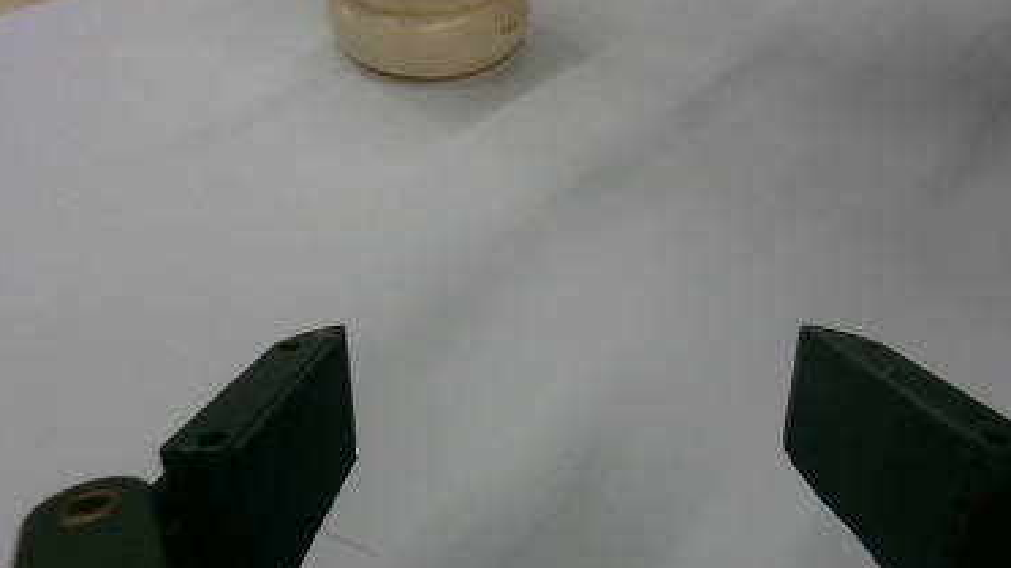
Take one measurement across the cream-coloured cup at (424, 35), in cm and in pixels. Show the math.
Real size ≈ 9.0 cm
Edge pixels: (338, 35), (523, 35)
Size in the image = 523 - 338 = 185 px
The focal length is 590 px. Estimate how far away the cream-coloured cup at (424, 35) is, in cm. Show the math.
Depth = focal length * real size / size in the image = 590 * 9.0 / 185 = 28.7 cm
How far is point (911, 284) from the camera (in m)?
0.227
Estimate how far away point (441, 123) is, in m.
0.276
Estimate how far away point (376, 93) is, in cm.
28.9
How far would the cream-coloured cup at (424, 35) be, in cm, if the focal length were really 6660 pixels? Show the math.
Depth = focal length * real size / size in the image = 6660 * 9.0 / 185 = 324.0 cm
